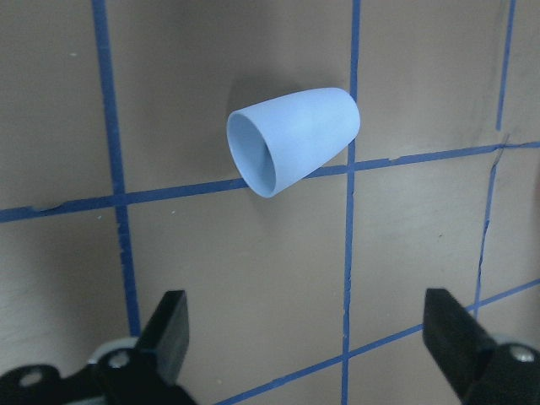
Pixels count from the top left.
| front-most of the spot at (371,380), the spot at (49,246) | the spot at (49,246) |
| estimated depth of the spot at (402,209) | 46.3 centimeters |
| the spot at (83,117) depth estimate | 27.3 centimeters |
| less depth (the spot at (83,273) vs the spot at (367,266)) | the spot at (83,273) |
